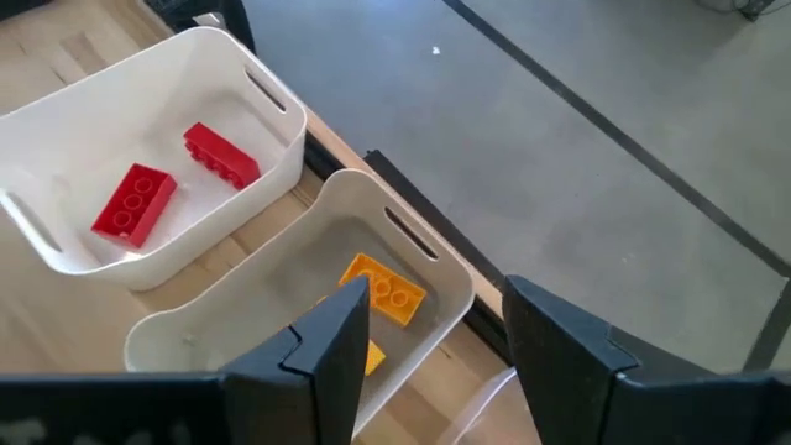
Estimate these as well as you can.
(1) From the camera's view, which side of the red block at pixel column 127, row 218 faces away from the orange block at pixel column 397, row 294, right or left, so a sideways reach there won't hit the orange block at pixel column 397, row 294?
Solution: Left.
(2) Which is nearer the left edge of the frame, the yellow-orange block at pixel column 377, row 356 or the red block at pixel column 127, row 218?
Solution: The red block.
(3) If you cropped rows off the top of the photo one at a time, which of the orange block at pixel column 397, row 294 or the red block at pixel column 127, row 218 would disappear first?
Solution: The red block.
